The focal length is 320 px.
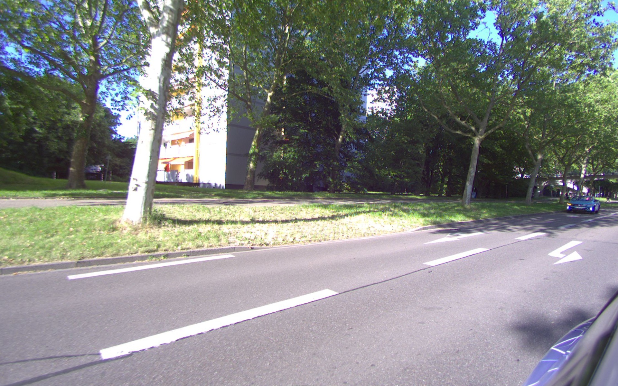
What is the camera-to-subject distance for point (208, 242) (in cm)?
738

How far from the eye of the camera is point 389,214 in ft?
45.8

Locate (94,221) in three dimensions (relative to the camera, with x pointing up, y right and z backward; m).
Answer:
(-0.75, -5.10, -7.73)

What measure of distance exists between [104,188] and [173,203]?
6851mm

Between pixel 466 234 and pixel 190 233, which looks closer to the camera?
pixel 190 233

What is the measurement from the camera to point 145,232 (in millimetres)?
7660

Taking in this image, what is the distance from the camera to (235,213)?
11.0 metres

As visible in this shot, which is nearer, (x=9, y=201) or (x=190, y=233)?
(x=190, y=233)

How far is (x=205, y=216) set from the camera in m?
9.83

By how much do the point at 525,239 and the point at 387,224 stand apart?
4.35 meters

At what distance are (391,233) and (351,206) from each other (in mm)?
4269

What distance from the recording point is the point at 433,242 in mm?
9283

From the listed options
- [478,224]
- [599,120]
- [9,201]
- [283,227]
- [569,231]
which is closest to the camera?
[283,227]

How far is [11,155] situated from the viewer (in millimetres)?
36437

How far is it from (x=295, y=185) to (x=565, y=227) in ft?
53.5

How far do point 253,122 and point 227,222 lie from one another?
1167 cm

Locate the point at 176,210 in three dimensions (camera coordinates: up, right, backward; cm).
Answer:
(-65, -413, -1032)

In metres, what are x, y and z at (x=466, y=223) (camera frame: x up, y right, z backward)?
(-1.51, 7.48, -14.74)

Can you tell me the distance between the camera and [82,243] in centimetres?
651

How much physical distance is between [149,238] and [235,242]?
6.32 feet

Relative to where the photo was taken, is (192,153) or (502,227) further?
(192,153)

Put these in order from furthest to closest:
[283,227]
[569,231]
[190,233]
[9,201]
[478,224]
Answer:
[478,224] > [569,231] > [9,201] > [283,227] > [190,233]

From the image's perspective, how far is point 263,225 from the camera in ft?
32.7
